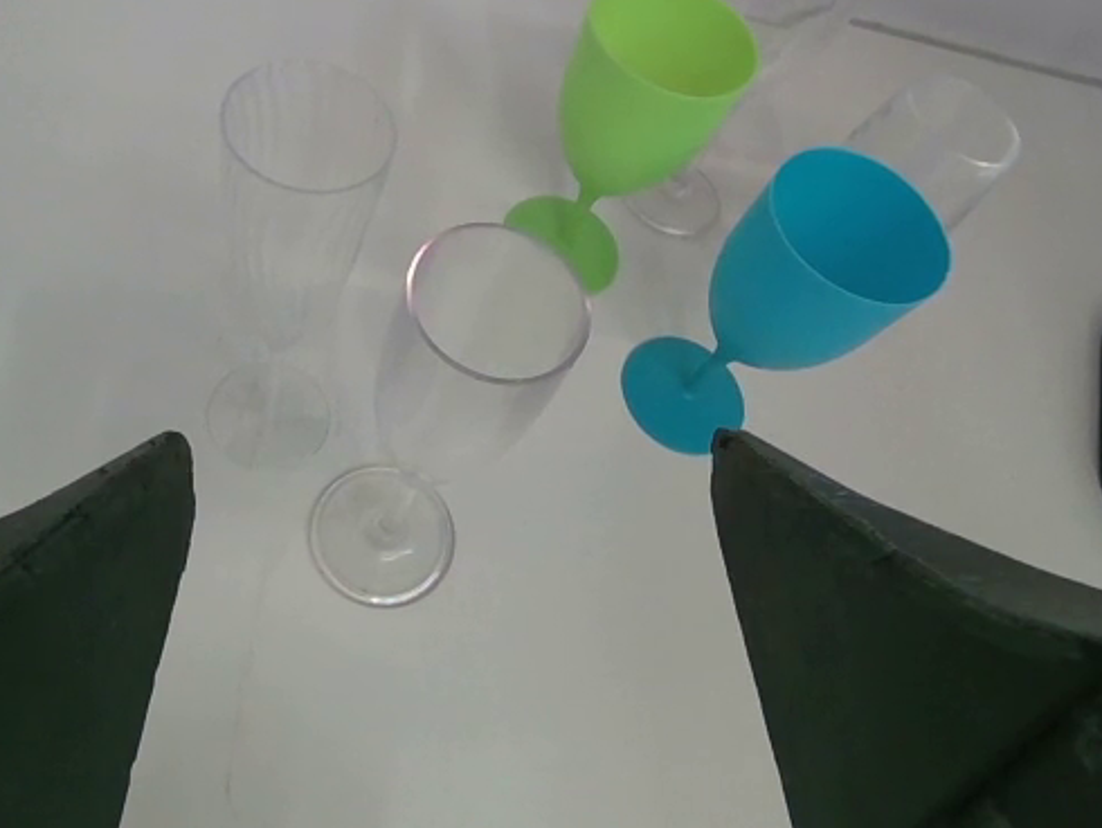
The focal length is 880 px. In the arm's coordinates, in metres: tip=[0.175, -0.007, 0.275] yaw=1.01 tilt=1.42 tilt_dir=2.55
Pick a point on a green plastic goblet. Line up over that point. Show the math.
Green plastic goblet: pixel (664, 61)
Where the gripper would land: (318, 708)
Gap right in the picture ≈ 0.139 m
Gap up in the picture ≈ 0.287 m
Picture right, in the arm's axes = (cos(yaw), sin(yaw)) = (cos(1.01), sin(1.01)) = (0.532, 0.847)
Picture up, in the arm's axes = (-sin(yaw), cos(yaw)) = (-0.847, 0.532)
Move = gap right * picture right + gap up * picture up = 0.139 * (0.532, 0.847) + 0.287 * (-0.847, 0.532) = (-0.169, 0.270) m
Goal = tip + move = (0.175, -0.007) + (-0.169, 0.270) = (0.006, 0.263) m
Length of the move = sqrt((-0.169)^2 + 0.270^2) = 0.319 m
Lined up before moving (within 0.02 m)? 0.319 >= 0.02, so no
